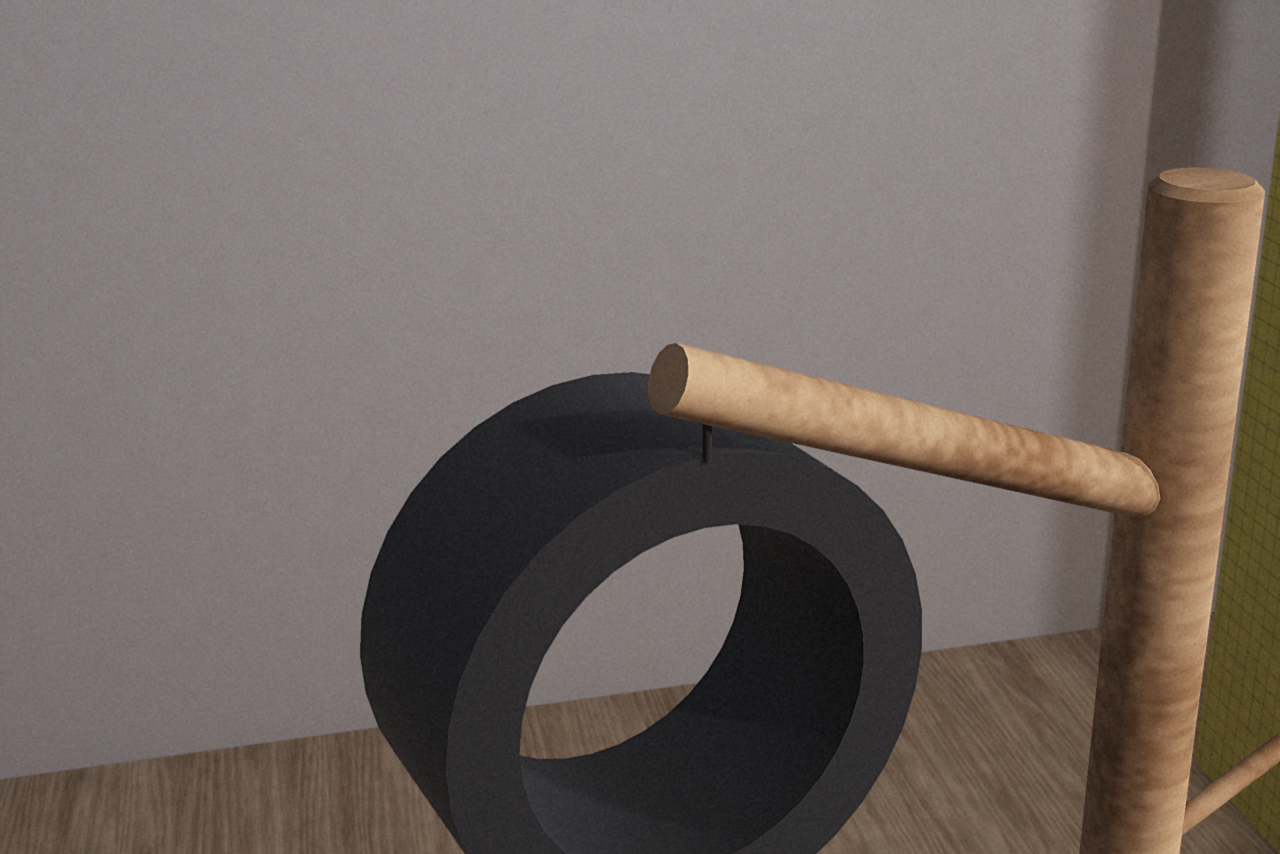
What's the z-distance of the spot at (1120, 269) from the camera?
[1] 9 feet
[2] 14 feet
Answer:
1
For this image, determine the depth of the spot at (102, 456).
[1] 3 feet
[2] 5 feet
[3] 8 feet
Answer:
3
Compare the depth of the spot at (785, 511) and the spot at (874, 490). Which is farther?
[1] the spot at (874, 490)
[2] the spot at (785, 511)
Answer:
1
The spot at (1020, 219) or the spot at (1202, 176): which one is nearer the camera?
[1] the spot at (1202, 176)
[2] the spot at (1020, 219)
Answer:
1
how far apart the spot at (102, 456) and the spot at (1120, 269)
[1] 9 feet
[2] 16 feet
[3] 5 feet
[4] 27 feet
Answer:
3
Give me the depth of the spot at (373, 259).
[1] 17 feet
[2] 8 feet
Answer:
2
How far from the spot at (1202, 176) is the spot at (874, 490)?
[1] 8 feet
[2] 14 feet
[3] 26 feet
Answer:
1
